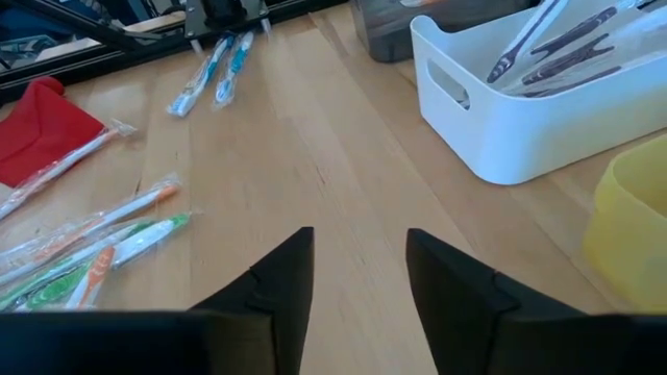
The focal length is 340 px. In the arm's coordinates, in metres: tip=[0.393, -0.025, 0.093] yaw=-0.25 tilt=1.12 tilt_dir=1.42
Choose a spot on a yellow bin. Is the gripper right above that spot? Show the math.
Yellow bin: at (626, 234)
Going straight down, the gripper lands at: (388, 351)
Offset right in the picture ≈ 0.122 m
Offset up in the picture ≈ 0.033 m
Picture right, in the arm's axes = (cos(yaw), sin(yaw)) = (cos(-0.25), sin(-0.25)) = (0.969, -0.247)
Picture up, in the arm's axes = (-sin(yaw), cos(yaw)) = (0.247, 0.969)
Move = offset right · picture right + offset up · picture up = 0.122 · (0.969, -0.247) + 0.033 · (0.247, 0.969) = (0.126, 0.002) m
Target = tip + move = (0.393, -0.025) + (0.126, 0.002) = (0.519, -0.023) m
Distance to move = √(0.126² + 0.002²) = 0.126 m
Lined up (within 0.02 m)? 0.126 ≥ 0.02, so no
